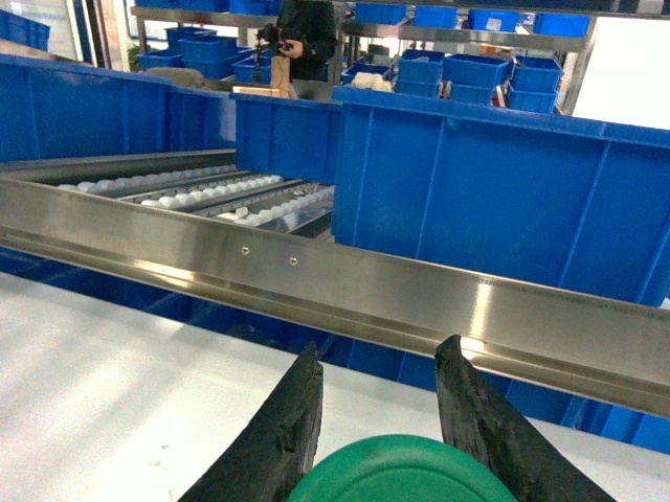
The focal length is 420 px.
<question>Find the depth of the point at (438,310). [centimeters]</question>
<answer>about 41 centimeters</answer>
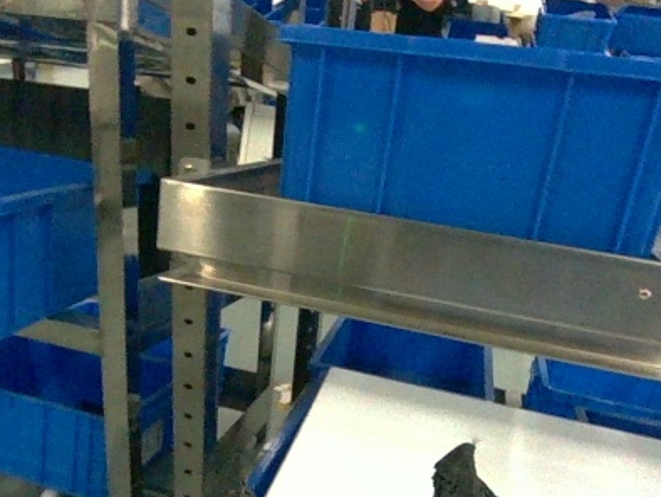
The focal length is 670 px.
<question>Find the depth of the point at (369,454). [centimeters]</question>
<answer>about 57 centimeters</answer>
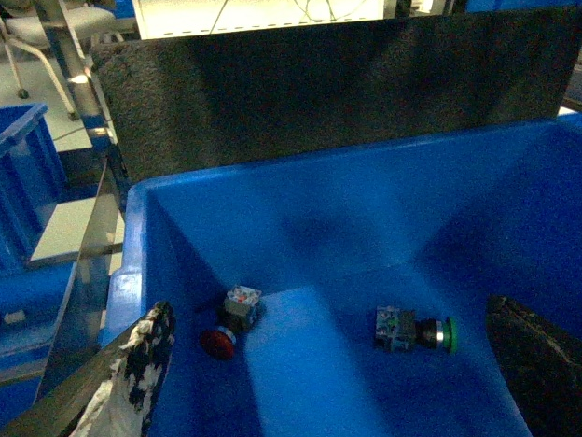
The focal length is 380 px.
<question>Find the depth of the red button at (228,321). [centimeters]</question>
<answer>about 38 centimeters</answer>
